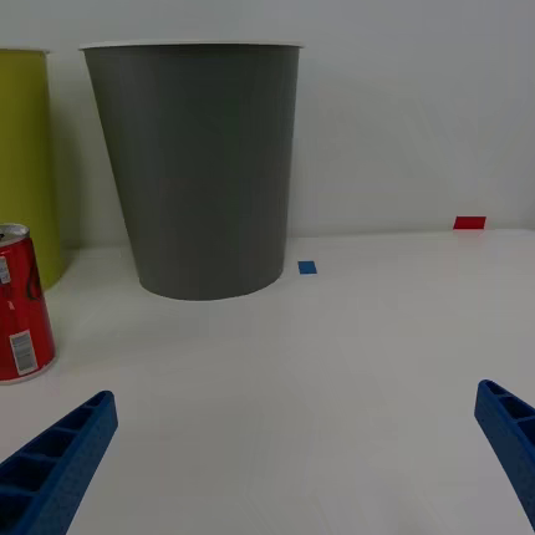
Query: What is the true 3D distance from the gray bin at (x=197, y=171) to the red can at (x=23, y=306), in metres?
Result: About 0.171 m
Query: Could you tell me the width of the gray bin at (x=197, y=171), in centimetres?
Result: About 16.7 cm
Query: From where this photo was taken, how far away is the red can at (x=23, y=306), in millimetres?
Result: About 332 mm
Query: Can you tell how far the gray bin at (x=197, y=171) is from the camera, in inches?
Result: About 16.4 in
